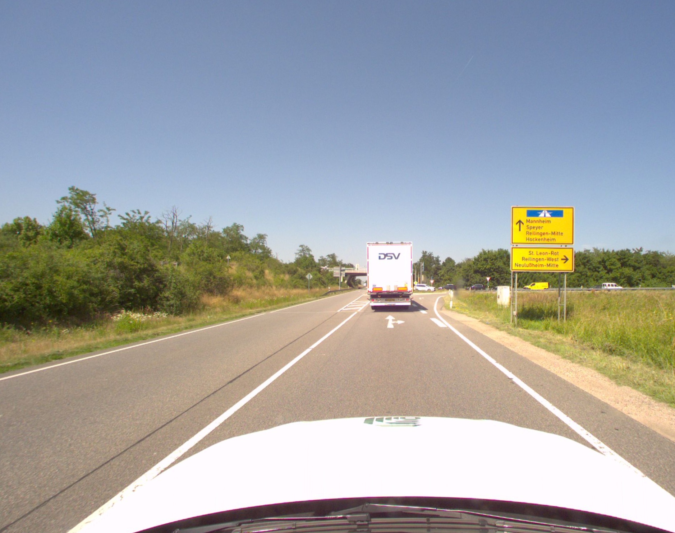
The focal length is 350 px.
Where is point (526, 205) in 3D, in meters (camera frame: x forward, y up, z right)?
(11.86, 2.19, 6.87)

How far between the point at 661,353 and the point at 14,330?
1768 centimetres

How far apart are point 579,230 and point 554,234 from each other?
0.84m

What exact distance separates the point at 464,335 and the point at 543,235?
5343 millimetres

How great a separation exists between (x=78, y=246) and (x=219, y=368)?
20.5m

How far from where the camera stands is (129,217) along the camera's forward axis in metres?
50.8

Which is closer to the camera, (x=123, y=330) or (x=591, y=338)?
(x=591, y=338)

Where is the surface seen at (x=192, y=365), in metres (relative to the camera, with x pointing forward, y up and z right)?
(7.41, -1.98, -2.83)

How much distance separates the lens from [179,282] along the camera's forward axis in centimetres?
2092

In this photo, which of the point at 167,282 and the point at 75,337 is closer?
the point at 75,337

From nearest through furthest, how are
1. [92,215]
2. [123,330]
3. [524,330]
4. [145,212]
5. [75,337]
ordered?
[524,330]
[75,337]
[123,330]
[92,215]
[145,212]

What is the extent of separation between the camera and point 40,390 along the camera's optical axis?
601cm

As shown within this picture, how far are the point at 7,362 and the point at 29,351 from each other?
85.1 inches

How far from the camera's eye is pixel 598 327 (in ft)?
28.7

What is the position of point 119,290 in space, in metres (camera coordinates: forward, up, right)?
(18.63, -1.23, -10.32)

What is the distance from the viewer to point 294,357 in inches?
294

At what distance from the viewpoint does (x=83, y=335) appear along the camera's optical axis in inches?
478

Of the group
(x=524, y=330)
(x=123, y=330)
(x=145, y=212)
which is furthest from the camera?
(x=145, y=212)

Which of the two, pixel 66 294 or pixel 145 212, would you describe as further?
pixel 145 212

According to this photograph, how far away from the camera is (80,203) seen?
40834 millimetres

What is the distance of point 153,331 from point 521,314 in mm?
14128

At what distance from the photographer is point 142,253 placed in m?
20.5

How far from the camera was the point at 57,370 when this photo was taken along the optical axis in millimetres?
7490
